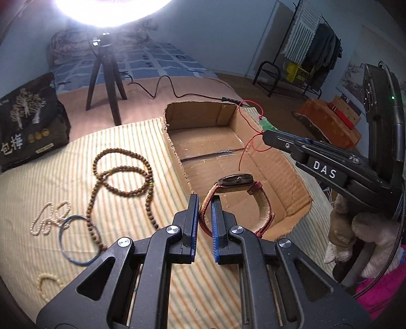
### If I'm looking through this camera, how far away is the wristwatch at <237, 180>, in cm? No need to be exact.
Somewhere near 12 cm.

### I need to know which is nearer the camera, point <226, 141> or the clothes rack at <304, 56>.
Point <226, 141>, I think.

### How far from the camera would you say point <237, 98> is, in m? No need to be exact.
About 0.52 m from the camera.

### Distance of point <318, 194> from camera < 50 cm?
yes

